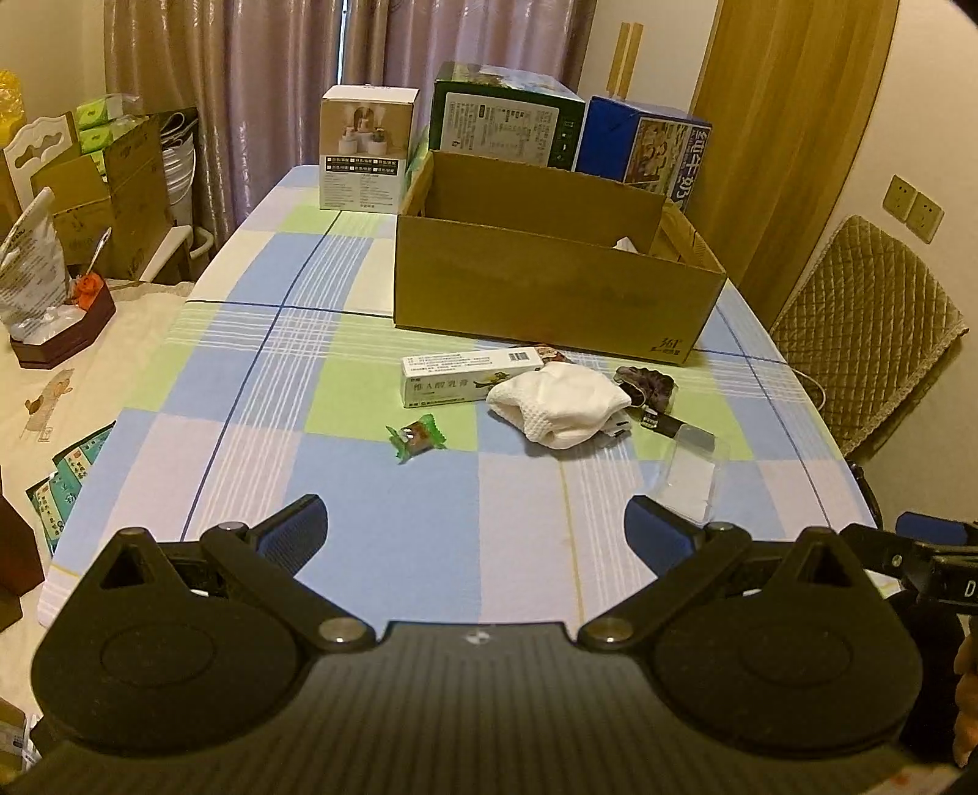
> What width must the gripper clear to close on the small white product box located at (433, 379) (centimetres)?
Probably around 4.5 centimetres.
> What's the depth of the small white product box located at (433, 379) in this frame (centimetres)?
It's 39.0 centimetres away.
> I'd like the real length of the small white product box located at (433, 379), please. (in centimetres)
Probably 12.8 centimetres.
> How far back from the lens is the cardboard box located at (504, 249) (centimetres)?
41.1 centimetres or so.
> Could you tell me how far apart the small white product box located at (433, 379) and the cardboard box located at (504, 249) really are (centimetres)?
They're about 13.8 centimetres apart.
